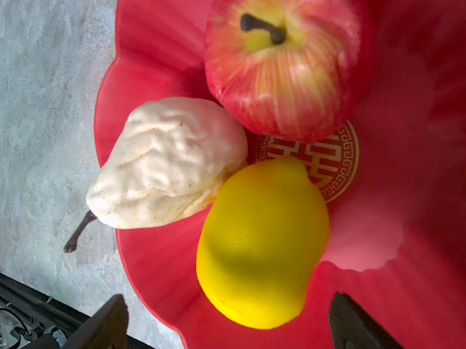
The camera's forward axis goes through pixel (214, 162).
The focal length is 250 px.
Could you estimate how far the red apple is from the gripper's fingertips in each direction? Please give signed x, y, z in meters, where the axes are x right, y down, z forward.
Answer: (0.021, -0.089, -0.013)
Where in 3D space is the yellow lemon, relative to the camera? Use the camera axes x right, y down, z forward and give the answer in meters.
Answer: (0.014, 0.028, 0.101)
